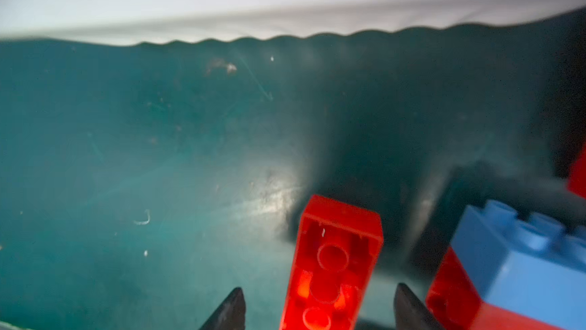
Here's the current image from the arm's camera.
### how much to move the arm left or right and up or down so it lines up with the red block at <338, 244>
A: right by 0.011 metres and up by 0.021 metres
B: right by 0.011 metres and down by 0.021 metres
A

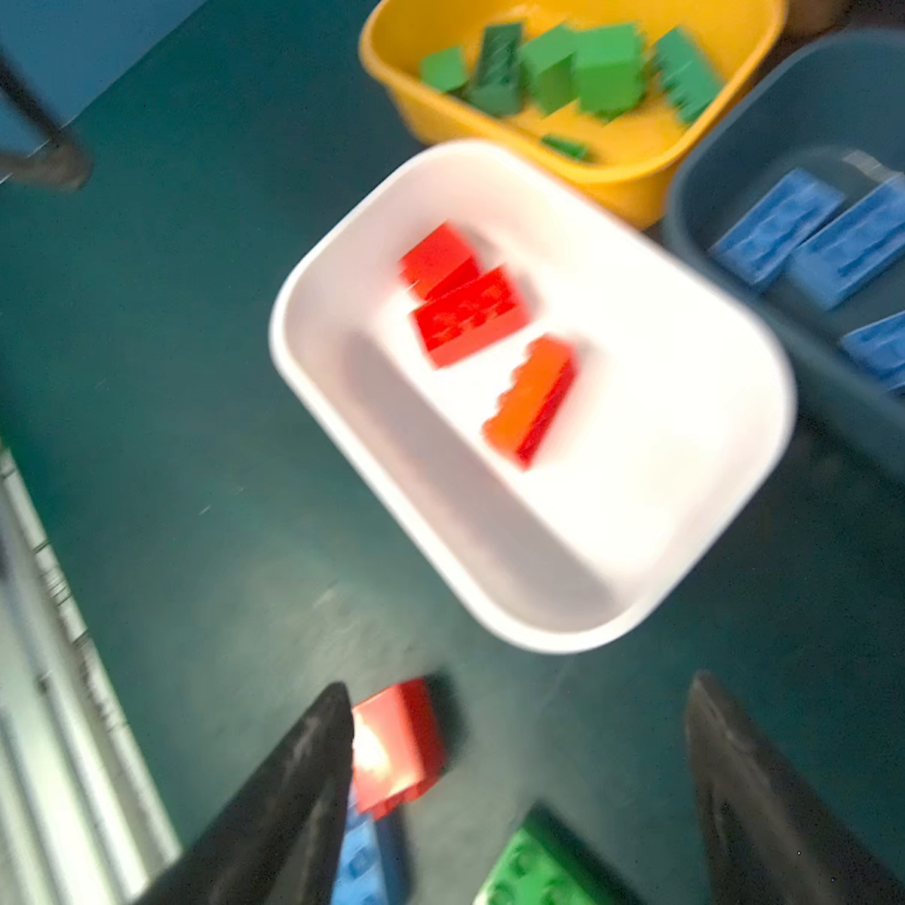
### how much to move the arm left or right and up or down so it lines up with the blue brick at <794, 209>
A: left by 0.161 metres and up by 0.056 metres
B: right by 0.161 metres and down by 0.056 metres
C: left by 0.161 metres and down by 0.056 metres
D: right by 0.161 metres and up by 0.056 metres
D

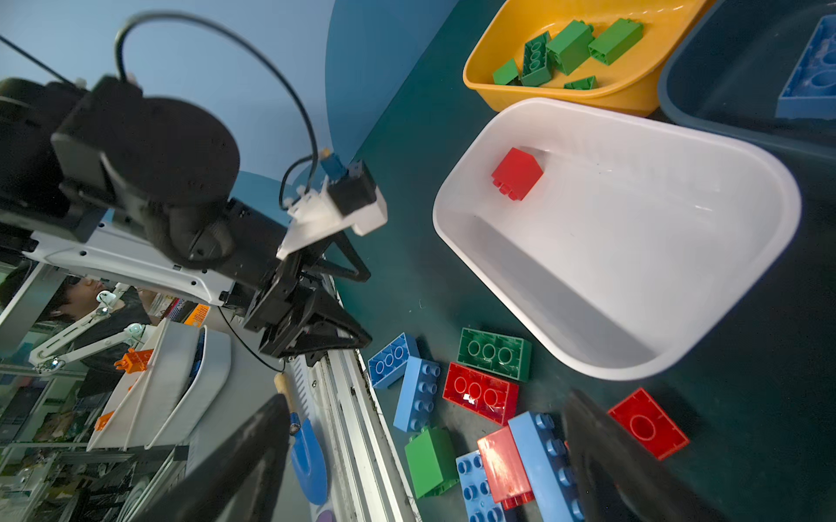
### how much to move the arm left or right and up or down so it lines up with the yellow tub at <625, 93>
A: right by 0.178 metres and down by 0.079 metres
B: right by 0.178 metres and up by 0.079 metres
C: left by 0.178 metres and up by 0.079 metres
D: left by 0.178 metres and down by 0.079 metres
B

